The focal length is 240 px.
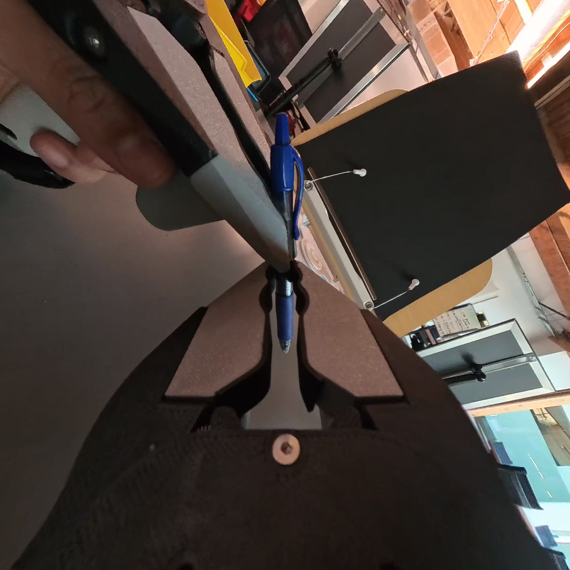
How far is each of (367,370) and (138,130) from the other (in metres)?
0.109

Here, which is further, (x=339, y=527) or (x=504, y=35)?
(x=504, y=35)

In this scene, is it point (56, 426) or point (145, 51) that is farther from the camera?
point (56, 426)

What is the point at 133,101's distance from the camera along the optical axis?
71 mm

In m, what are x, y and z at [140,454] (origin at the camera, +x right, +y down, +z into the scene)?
(-0.032, 0.037, 0.052)

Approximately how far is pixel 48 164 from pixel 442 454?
17.8 centimetres

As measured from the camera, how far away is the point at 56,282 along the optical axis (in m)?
0.132

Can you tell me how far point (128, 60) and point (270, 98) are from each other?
1.712 meters

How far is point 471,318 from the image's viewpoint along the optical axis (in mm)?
2097

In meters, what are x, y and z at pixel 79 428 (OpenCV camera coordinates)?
(-0.100, 0.070, 0.116)

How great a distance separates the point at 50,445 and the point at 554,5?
368.6cm

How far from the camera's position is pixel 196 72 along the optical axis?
0.086 meters

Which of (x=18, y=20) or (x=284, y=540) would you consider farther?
(x=18, y=20)

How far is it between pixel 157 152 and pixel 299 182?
58 mm

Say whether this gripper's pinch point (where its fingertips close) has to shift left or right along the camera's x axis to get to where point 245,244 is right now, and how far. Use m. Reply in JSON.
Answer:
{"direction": "left", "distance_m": 0.051}

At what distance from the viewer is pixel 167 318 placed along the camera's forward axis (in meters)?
0.179

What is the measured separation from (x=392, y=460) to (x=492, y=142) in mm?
544

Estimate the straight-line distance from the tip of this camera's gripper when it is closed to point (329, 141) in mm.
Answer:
284

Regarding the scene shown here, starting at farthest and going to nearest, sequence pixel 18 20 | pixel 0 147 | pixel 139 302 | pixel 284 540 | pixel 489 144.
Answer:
pixel 489 144
pixel 139 302
pixel 0 147
pixel 18 20
pixel 284 540

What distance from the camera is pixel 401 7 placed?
14.632 feet

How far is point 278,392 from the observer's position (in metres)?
0.247

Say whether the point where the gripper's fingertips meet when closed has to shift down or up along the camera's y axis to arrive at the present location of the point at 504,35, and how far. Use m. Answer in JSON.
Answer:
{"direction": "up", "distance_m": 3.566}

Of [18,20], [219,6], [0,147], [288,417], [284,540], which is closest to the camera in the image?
[284,540]

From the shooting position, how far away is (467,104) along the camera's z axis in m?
0.383

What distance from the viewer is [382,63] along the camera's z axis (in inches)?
25.51

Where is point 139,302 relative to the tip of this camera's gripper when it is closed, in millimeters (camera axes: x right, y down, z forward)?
(-101, 26, 13)

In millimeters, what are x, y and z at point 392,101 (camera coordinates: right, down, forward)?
(161, -274, 357)
